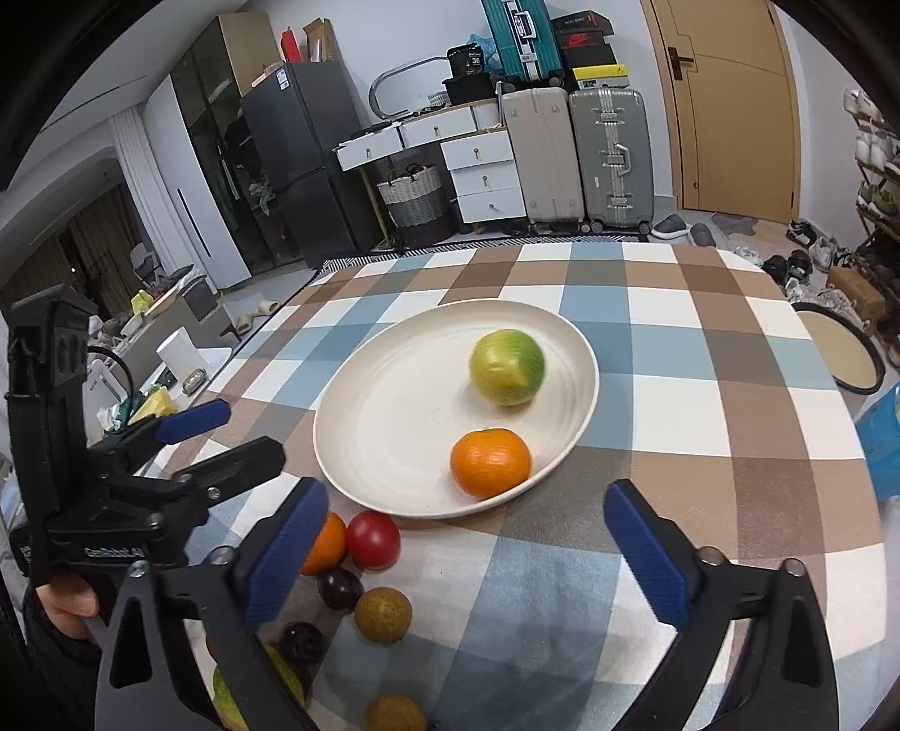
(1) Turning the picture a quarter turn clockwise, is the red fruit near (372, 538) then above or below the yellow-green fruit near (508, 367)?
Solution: above
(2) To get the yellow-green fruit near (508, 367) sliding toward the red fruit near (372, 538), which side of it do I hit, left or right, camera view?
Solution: right
